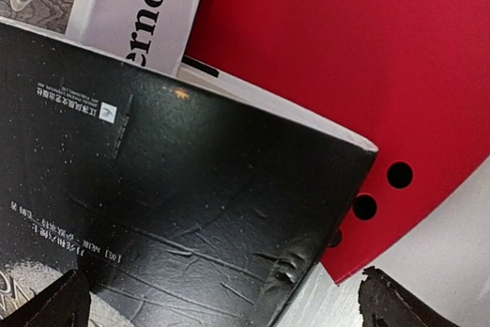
**If the arm swaps the places of the red book @ (387, 50) and the black book @ (124, 190), which way does the black book @ (124, 190) travel in the image, left or right?**
right

**With y measured upward from the image's bottom edge, which of the red book @ (387, 50) or the black book @ (124, 190) comes first when sorting by y descending?**
the red book

**Looking from the bottom of the picture upward, is the black book @ (124, 190) seen earlier than the red book @ (387, 50)?**
yes

**For an arm entering from the left edge of the camera's view, which of the black book @ (124, 190) or the red book @ (387, 50) is first in line?**
the black book

